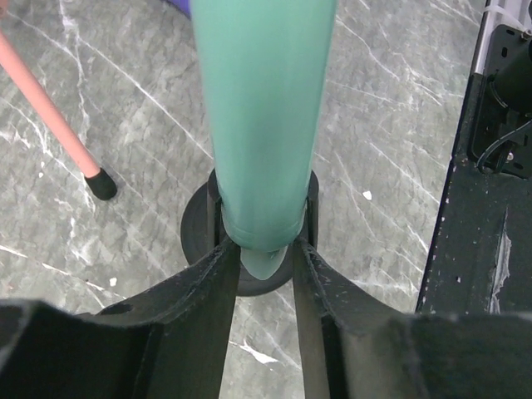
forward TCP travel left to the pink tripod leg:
12 cm
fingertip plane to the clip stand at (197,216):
11 cm
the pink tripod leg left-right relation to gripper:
left
